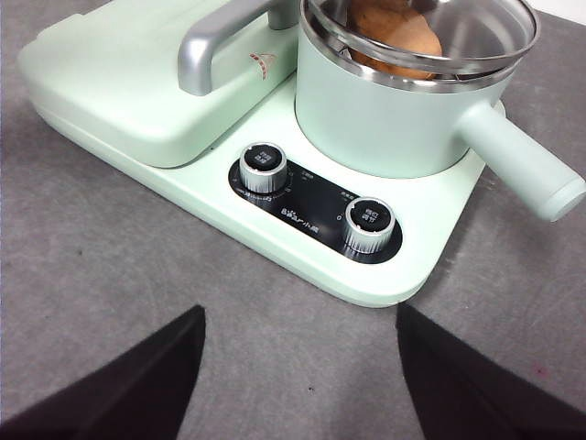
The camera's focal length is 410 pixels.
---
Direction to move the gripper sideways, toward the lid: right.
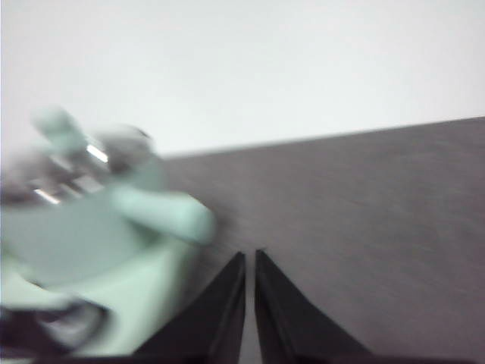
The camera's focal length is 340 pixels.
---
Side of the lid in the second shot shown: left.
